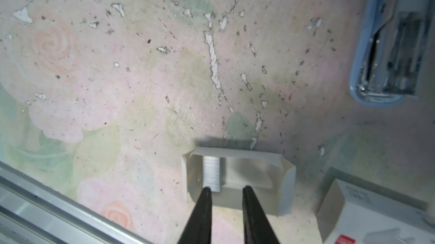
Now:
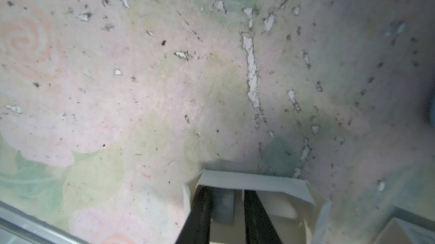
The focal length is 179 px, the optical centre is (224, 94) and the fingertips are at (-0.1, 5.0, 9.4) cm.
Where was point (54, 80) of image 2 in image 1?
[70, 73]
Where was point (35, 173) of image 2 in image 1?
[53, 149]
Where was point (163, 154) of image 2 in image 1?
[150, 129]
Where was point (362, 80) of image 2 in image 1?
[295, 63]
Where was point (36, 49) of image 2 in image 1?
[59, 50]
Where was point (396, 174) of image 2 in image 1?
[332, 140]
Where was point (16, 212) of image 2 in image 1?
[36, 184]
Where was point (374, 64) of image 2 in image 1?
[302, 50]
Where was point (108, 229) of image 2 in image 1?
[107, 197]
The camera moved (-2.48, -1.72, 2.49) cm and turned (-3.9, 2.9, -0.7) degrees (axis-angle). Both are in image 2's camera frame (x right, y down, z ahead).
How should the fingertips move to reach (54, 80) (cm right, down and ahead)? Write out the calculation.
Match in image 1: (70, 73)
Lens distortion: small
With the camera's turn undone = (70, 73) rotated by (3.9, -2.9, 0.7) degrees = (52, 57)
Disparity in y = 57 - 80 = -23 px
Pixels from centre = 57 - 94 = -37 px
Depth = (focal length * move down - pixels from centre * move ahead) / disparity = (179 * (-1.72) - (-37) * 2.49) / (-23) = (-307.88 - (-92.13)) / (-23) = -215.75 / (-23) = 9.4 cm
Right of the camera = (x - centre x) * depth / focal length = (54 - 224) * 9.4 / 179 = -8.9 cm
Down from the camera = (y - centre y) * depth / focal length = (80 - 94) * 9.4 / 179 = -0.7 cm
Offset = (right, down, depth) - fingertips = (-8.9, -0.7, 9.4) - (-0.1, 5.0, 9.4) = (-8.8, -5.7, 0.0) cm
Between the fingers? no
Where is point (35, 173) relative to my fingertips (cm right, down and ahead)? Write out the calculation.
Match in image 1: (53, 149)
Lens distortion: small
With the camera's turn undone = (53, 149) rotated by (3.9, -2.9, 0.7) degrees = (38, 136)
Disparity in y = 136 - 173 = -37 px
Pixels from centre = 136 - 94 = 42 px
Depth = (focal length * move down - pixels from centre * move ahead) / disparity = (179 * (-1.72) - 42 * 2.49) / (-37) = (-307.88 - 104.58) / (-37) = -412.46 / (-37) = 11.1 cm
Right of the camera ~ -11.8 cm
Down from the camera ~ 4.6 cm
Offset = (right, down, depth) - fingertips = (-11.8, 4.6, 11.1) - (-0.1, 5.0, 9.4) = (-11.7, -0.4, 1.7) cm
Between the fingers? no
